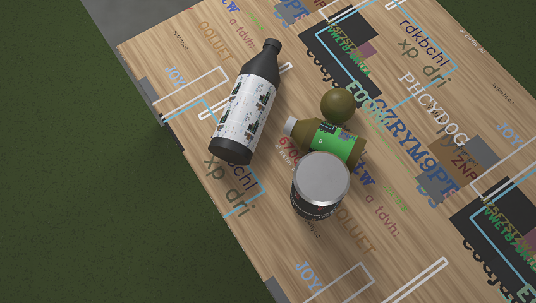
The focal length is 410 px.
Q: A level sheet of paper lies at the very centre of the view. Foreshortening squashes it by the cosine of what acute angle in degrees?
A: 20
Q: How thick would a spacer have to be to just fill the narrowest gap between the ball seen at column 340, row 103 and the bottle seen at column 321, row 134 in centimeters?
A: 0.9
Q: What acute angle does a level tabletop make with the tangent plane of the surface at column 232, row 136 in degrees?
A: 4
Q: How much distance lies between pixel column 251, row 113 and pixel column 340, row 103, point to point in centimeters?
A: 13.6
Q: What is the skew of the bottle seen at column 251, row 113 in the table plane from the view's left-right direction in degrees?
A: 71
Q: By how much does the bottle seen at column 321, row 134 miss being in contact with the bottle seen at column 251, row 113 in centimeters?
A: 3.1
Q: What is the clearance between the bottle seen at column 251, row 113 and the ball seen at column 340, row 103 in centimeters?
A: 7.1
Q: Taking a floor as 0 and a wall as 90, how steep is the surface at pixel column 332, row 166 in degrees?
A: 0
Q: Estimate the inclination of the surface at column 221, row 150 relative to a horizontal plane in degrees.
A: 90
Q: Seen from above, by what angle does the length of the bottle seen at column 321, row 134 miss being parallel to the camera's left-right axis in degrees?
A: 27
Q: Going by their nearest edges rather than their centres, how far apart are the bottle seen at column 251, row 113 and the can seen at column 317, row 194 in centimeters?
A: 7.1
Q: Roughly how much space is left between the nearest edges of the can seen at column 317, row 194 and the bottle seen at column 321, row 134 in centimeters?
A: 1.3
